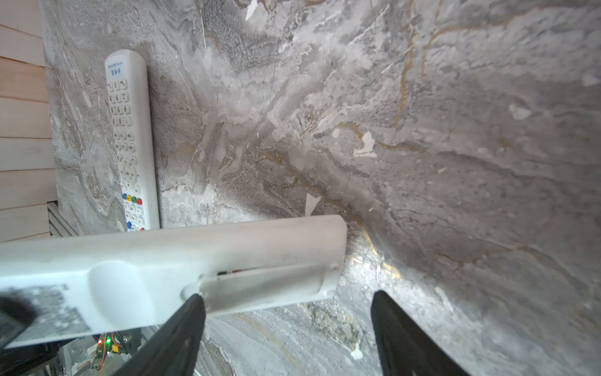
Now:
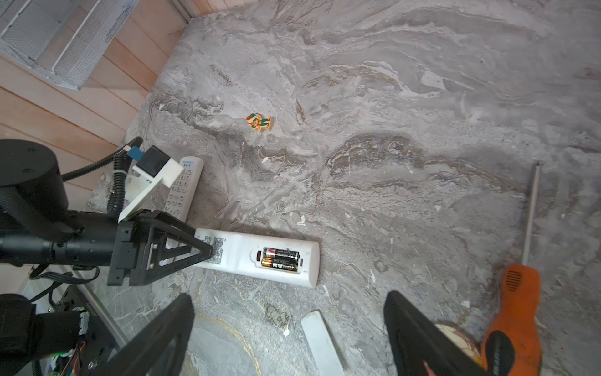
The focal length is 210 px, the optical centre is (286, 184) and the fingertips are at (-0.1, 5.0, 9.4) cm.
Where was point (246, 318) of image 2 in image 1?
[281, 319]
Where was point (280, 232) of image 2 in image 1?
[317, 177]
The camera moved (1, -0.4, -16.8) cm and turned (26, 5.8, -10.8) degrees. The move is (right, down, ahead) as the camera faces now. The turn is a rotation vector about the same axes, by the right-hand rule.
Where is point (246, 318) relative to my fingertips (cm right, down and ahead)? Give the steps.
In image 1: (281, 319)
Lens distortion: small
Corrected for the turn = (281, 319) rotated by (-26, -5.8, 10.8) degrees = (195, 526)
Shift in y = 526 - 318 = 208 px
Pixels from centre = 526 - 184 = 342 px
Depth = (focal length * move down - pixels from centre * move ahead) / shift = (210 * (-0.4) - 342 * (-16.8)) / 208 = (-84 - (-5745.6)) / 208 = 5661.6 / 208 = 27.2 cm
Right of the camera: about -5.2 cm
Down from the camera: about 16.1 cm
Offset = (right, down, depth) - fingertips = (-5.2, 16.1, 27.2) - (-0.1, 5.0, 9.4) = (-5.1, 11.1, 17.8) cm
Between the fingers? no
